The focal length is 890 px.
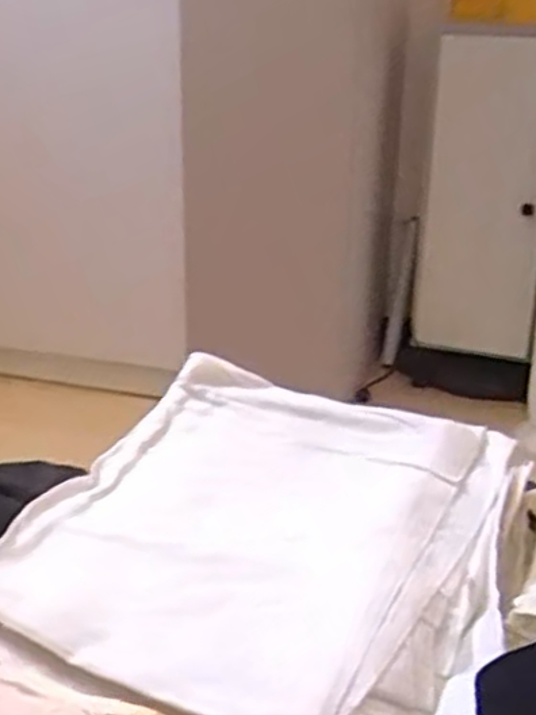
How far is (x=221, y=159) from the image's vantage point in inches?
86.01

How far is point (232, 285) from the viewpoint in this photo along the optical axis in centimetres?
222.4

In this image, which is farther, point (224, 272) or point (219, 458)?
point (224, 272)

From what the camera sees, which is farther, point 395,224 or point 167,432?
point 395,224

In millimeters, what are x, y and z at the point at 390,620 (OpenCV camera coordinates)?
(78, 169, 558)

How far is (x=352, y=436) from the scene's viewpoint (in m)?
0.786

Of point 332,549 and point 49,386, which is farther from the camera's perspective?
point 49,386

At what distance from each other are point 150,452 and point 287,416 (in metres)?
0.133

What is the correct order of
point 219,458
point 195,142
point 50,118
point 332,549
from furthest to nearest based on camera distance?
1. point 195,142
2. point 50,118
3. point 219,458
4. point 332,549

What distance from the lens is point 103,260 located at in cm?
197.3

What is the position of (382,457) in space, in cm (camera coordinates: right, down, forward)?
(9.8, 8.6, 75.3)

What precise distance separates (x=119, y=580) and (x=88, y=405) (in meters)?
1.382

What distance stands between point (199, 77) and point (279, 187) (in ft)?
1.038

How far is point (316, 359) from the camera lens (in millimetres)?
2264

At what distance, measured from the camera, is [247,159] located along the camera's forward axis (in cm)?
219.6

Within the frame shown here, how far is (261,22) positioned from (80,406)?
3.173ft

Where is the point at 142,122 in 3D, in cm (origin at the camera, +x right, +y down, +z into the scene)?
(-26.1, -49.0, 189.2)

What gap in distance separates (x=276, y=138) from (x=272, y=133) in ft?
0.053

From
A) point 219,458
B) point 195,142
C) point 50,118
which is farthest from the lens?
point 195,142

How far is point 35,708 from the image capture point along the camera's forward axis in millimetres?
439

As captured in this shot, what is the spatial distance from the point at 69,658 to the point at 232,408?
32.3 centimetres

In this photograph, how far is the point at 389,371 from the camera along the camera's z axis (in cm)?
230.7

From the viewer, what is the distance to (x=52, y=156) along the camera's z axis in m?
1.894
